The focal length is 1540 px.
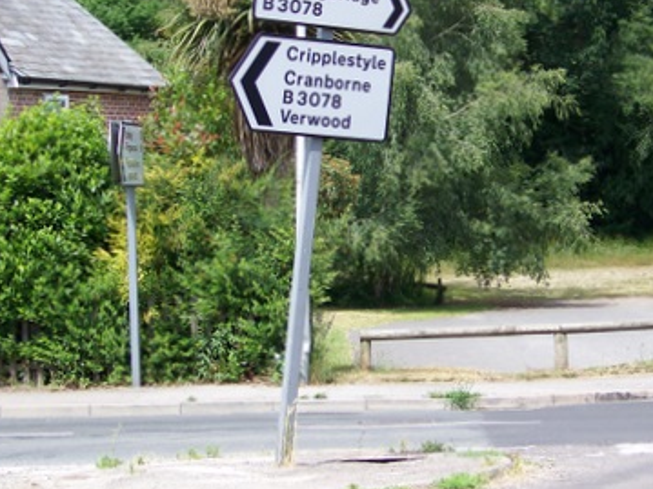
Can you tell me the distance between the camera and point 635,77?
54.3m

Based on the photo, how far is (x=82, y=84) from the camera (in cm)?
2877

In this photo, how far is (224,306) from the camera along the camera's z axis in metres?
19.2

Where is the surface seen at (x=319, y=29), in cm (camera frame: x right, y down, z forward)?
(-5, -154, 1096)

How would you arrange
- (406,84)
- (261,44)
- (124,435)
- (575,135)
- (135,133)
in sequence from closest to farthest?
1. (261,44)
2. (124,435)
3. (135,133)
4. (406,84)
5. (575,135)

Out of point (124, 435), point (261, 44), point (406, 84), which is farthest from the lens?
point (406, 84)

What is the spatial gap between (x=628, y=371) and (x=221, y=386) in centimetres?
518

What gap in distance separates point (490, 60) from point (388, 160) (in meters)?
4.78

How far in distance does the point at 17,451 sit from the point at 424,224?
84.9ft

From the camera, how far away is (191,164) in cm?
1954

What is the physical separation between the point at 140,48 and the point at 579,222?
40.7ft

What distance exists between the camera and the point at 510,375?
19.5 metres

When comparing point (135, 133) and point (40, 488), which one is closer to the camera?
point (40, 488)

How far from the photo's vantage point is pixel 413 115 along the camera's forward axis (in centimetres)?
3784

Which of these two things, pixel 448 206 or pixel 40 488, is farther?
pixel 448 206

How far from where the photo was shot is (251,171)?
22277 millimetres

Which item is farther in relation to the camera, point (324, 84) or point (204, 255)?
point (204, 255)

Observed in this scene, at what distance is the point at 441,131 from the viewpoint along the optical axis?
3753 cm

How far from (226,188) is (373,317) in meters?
15.2

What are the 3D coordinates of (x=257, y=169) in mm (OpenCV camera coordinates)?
(-999, -1079, 22243)

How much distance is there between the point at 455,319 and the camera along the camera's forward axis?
33.1 meters

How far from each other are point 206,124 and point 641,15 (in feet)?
130

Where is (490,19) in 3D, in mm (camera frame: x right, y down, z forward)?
(4242, -5842, 39597)
